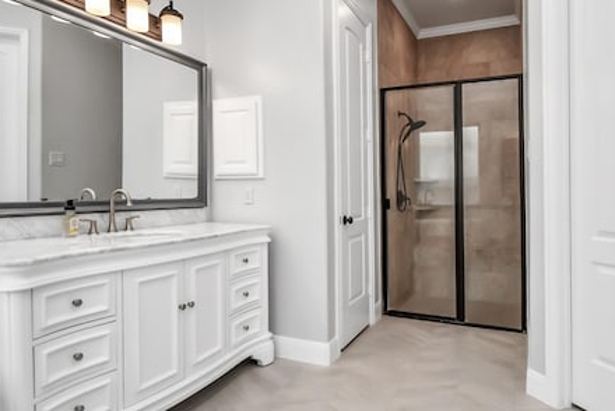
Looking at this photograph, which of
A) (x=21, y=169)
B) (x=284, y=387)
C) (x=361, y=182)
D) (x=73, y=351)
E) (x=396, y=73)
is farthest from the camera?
(x=396, y=73)

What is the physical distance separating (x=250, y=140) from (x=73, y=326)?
1525mm

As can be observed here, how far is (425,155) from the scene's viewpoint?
3.45 metres

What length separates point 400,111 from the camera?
353cm

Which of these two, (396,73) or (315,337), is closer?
(315,337)

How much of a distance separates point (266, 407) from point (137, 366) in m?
0.68

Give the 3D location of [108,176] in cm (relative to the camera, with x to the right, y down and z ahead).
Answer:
(-105, -16, 236)

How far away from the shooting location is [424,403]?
7.00ft

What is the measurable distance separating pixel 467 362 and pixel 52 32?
2.89m

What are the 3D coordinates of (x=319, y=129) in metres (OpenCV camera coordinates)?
(0.08, -0.48, 2.59)

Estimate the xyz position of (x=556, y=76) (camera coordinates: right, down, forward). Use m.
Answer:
(1.23, -0.63, 1.91)

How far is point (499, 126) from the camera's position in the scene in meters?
3.09

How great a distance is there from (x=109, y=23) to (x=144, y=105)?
47cm

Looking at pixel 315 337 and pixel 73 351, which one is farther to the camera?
pixel 315 337

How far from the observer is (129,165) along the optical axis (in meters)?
2.47

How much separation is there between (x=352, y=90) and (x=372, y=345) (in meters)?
1.83

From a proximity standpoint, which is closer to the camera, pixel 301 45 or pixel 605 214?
pixel 605 214

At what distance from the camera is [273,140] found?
274cm

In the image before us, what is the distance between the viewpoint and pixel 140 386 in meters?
1.88

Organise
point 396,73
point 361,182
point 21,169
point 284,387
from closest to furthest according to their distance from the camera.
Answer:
point 21,169, point 284,387, point 361,182, point 396,73

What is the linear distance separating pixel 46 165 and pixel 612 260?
2622 millimetres

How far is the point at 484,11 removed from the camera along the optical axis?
437cm

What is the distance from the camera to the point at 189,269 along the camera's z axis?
2.10 meters
